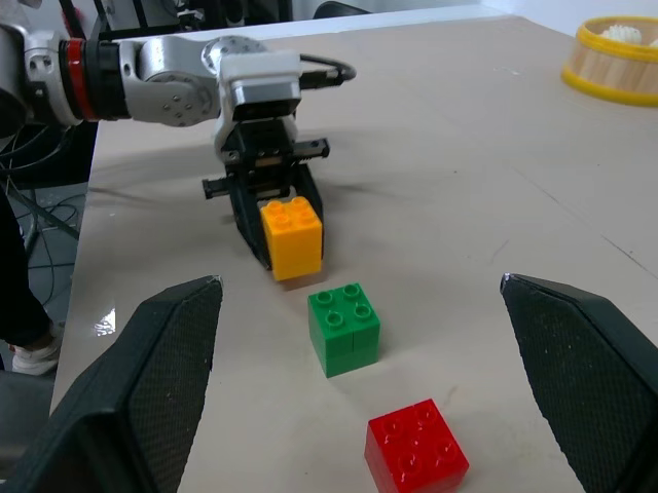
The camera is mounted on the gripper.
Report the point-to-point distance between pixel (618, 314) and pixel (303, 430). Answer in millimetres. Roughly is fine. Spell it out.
one hundred sixty-four millimetres

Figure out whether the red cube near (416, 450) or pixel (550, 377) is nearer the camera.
pixel (550, 377)

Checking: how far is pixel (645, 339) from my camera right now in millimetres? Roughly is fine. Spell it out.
sixty-six millimetres

